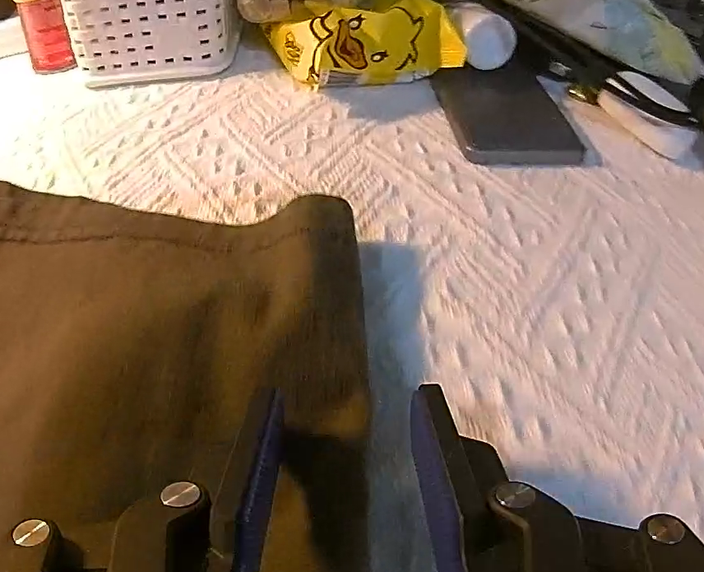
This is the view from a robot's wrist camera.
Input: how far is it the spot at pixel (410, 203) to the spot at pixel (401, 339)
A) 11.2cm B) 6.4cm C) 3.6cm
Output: B) 6.4cm
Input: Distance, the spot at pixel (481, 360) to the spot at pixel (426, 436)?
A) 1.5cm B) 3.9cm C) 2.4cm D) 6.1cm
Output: D) 6.1cm
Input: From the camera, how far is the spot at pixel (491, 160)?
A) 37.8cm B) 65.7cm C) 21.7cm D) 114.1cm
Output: C) 21.7cm
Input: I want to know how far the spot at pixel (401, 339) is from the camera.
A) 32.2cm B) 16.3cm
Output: B) 16.3cm
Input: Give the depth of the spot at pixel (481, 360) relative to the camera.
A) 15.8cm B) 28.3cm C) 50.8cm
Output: A) 15.8cm
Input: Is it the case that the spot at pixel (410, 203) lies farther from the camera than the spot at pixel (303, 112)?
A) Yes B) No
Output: B) No
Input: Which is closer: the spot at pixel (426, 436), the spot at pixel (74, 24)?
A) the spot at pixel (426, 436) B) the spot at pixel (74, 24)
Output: A) the spot at pixel (426, 436)
